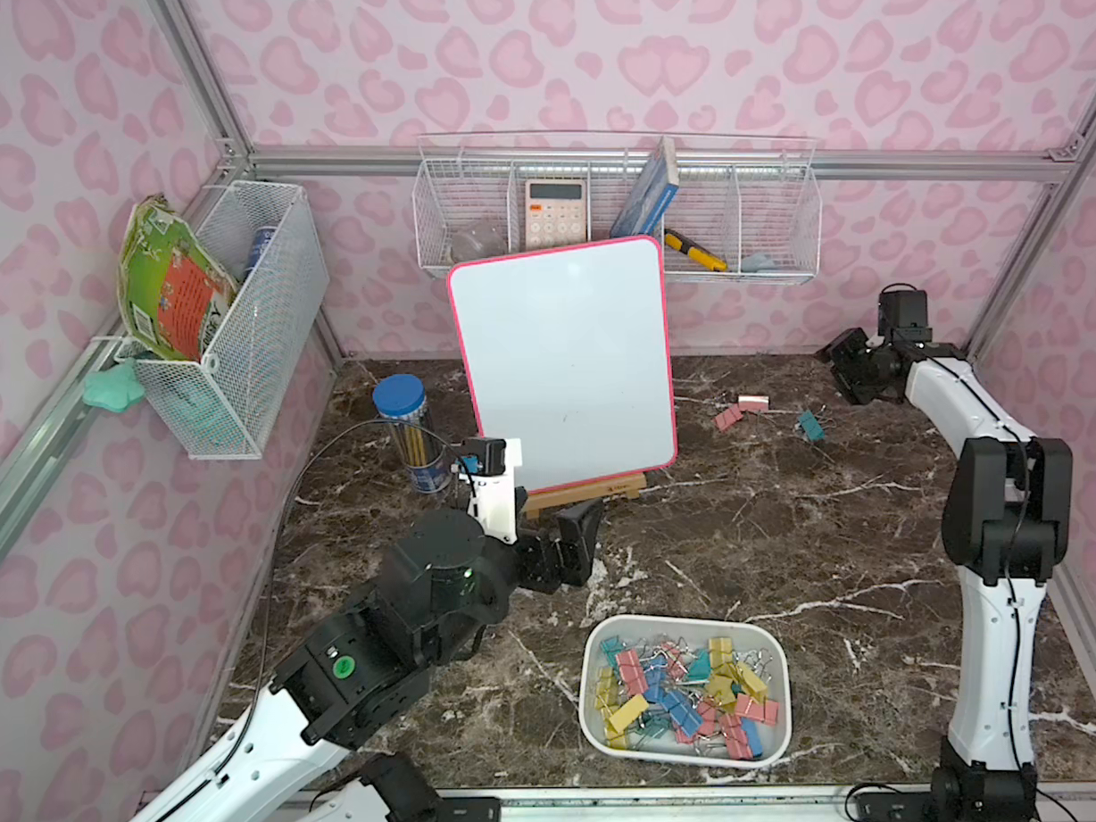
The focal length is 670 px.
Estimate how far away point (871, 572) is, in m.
0.957
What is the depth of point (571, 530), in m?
0.581
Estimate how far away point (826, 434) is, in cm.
110.7
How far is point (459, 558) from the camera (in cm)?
47.2
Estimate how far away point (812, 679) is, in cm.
85.9
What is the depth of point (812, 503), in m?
1.028
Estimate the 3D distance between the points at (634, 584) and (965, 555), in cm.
45.1
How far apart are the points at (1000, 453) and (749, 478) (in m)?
0.470
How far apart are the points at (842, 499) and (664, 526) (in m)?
0.284
